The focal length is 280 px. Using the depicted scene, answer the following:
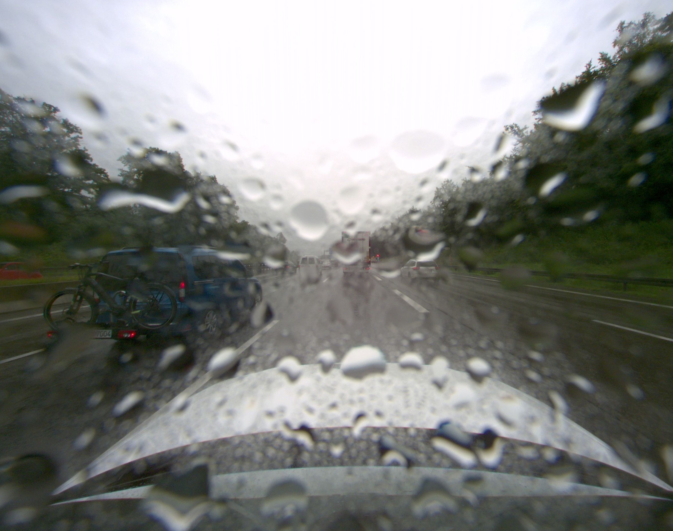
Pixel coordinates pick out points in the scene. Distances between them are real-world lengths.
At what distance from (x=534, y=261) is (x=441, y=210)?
107 feet

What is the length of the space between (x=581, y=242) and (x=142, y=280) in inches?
1063

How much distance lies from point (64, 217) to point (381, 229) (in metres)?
51.3

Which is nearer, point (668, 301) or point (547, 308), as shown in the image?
point (547, 308)

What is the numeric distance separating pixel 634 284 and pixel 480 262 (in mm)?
20421

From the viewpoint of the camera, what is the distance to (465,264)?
33048 millimetres

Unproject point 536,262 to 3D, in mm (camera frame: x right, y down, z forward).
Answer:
(15735, -244, 21040)

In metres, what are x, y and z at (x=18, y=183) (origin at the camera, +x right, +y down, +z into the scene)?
(-45.50, -11.70, 42.76)

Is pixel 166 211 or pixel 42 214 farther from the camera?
pixel 166 211

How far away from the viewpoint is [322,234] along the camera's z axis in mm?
24892

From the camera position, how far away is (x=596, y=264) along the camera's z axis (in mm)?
15573

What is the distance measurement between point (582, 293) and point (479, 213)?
28566 millimetres

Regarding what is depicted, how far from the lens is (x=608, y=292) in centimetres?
1152

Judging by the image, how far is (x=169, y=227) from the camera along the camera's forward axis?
6786 cm

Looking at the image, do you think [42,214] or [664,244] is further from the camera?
[42,214]

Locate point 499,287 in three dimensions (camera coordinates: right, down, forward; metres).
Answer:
(8.29, 1.08, 13.71)

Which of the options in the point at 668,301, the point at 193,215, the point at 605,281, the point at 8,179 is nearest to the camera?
the point at 668,301

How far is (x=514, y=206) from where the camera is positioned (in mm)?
30442

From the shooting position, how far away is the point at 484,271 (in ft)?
79.1

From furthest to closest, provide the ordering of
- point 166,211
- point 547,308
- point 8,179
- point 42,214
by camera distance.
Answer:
point 166,211, point 42,214, point 8,179, point 547,308

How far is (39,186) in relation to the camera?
47.5 m

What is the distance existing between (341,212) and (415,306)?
1709 cm

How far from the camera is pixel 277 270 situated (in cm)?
3026
